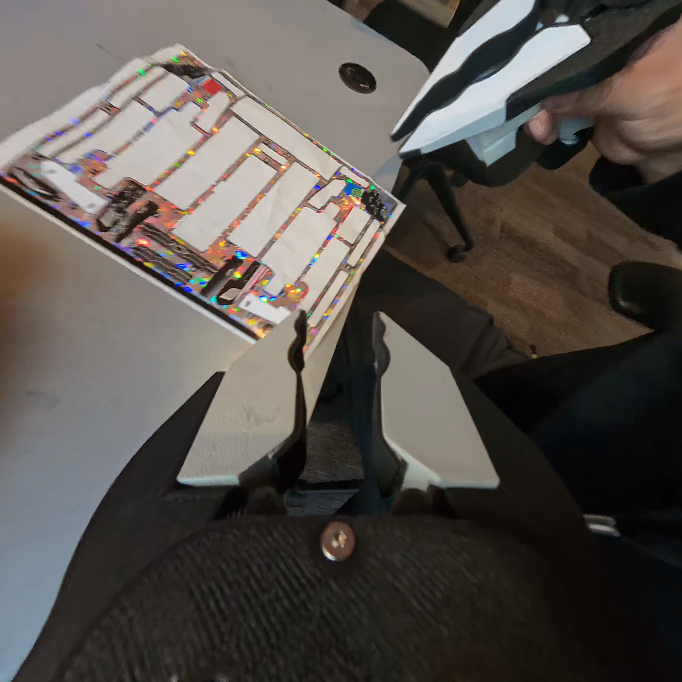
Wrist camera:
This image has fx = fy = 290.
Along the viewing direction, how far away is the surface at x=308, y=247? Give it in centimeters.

19.6 centimeters

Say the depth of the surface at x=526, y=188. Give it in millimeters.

1390 millimeters

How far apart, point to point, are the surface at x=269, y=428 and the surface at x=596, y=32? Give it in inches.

9.4 inches

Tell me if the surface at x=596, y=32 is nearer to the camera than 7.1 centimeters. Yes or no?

No

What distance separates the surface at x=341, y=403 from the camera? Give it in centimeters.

51.4 centimeters

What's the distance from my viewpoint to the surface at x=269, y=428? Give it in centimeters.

7.5 centimeters

